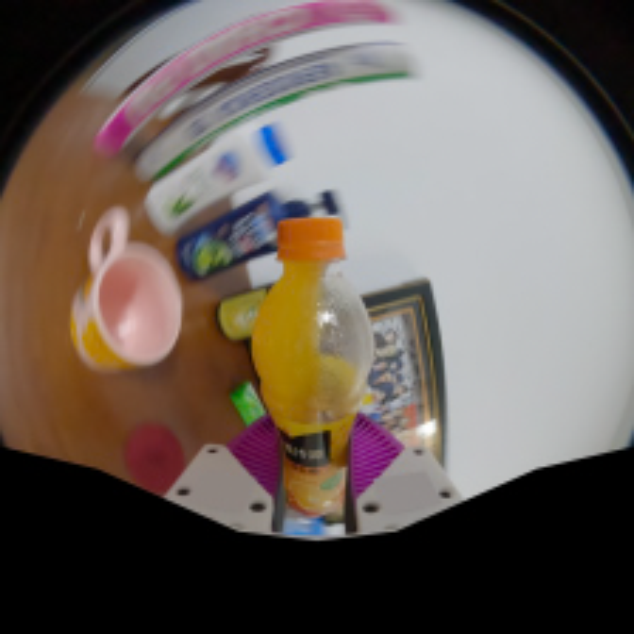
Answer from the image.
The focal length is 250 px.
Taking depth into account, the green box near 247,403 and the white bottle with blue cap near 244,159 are 35.6 cm apart.
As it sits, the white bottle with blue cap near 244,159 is 20.2 cm tall.
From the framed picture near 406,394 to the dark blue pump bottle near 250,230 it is 40.7 cm.
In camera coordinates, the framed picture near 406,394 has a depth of 45.6 cm.
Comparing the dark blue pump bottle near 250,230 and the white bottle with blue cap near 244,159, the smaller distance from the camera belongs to the white bottle with blue cap.
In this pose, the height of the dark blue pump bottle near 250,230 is 23.3 cm.
